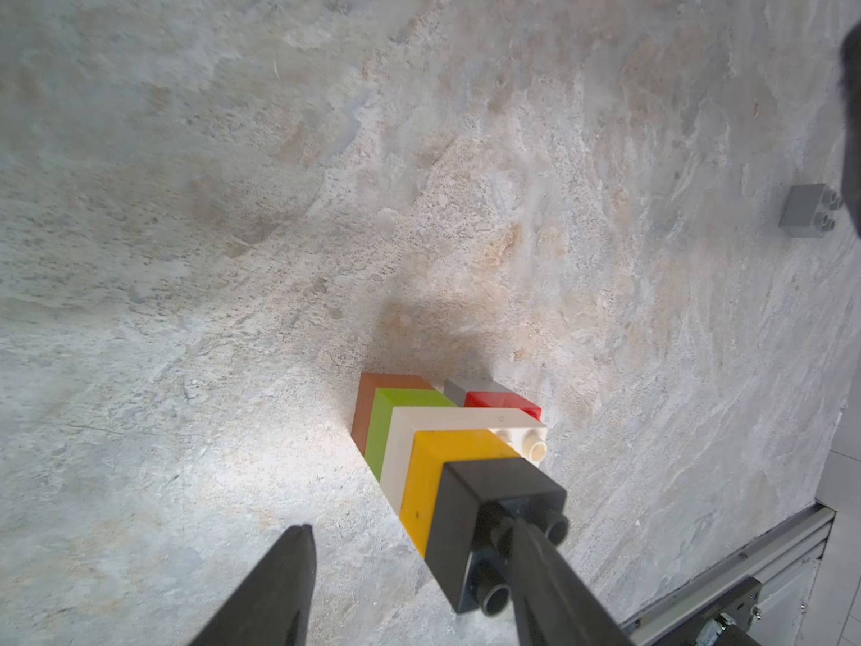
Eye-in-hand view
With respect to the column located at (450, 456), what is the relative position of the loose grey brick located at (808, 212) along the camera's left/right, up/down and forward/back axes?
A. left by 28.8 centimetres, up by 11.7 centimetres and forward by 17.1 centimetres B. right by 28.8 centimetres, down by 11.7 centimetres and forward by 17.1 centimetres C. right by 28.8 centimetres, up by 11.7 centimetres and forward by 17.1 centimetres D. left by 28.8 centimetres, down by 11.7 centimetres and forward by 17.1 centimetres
C.
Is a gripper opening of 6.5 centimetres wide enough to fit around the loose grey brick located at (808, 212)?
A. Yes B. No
A.
